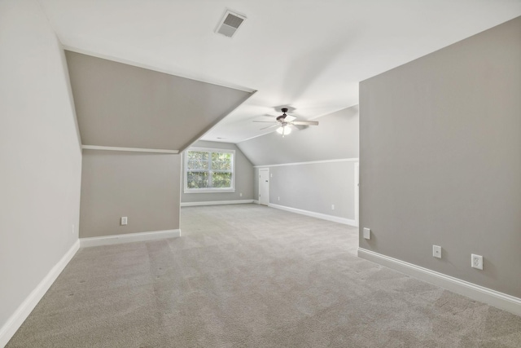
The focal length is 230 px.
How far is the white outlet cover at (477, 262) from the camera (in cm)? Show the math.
Opposite edges: (477, 254), (477, 269)
Actual size ≈ 14.0 cm
Apparent size = 269 - 254 = 15 px
Depth = focal length × actual size / apparent size = 230 × 14.0 / 15 = 214.7 cm
